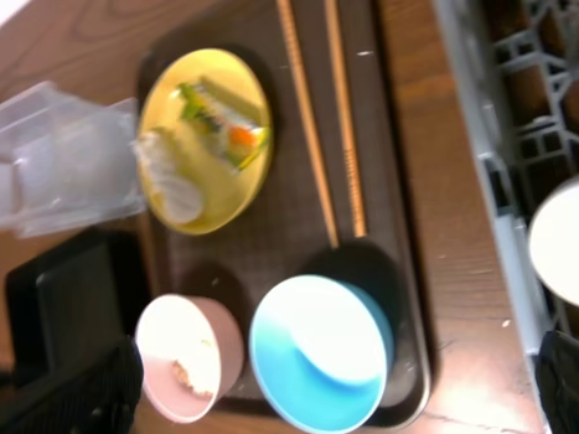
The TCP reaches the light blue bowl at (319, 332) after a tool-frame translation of 12mm left, 162mm down and 205mm forward.
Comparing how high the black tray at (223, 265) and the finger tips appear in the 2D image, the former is higher.
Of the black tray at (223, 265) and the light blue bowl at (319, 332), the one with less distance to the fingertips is the light blue bowl.
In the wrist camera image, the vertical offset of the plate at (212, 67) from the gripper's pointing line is 45mm up.
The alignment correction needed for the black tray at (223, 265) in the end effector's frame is 111mm left and 141mm down.
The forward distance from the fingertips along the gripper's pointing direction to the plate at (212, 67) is 354mm.
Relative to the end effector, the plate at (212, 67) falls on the left.
